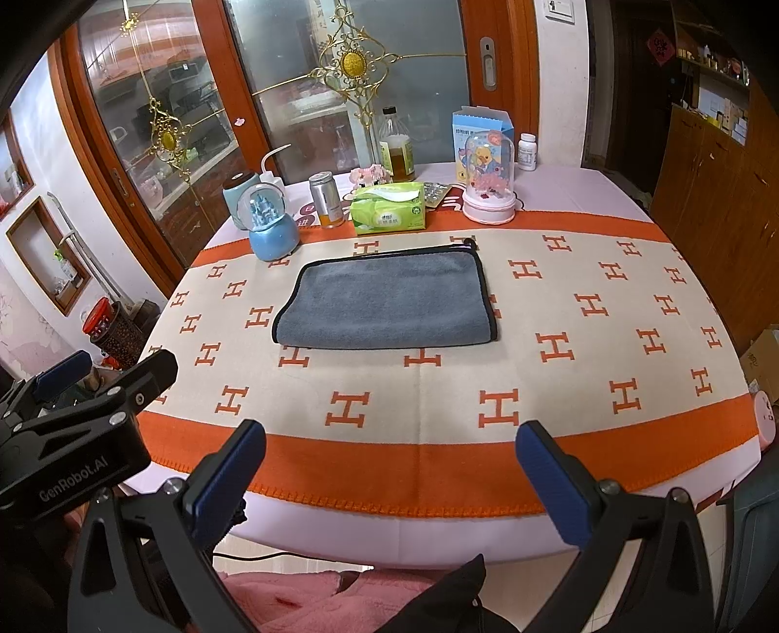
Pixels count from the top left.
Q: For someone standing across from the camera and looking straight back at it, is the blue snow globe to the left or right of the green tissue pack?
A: right
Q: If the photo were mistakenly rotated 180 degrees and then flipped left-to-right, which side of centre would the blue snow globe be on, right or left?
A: left
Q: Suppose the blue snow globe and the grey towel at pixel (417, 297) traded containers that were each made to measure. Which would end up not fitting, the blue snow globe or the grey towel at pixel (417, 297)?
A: the grey towel
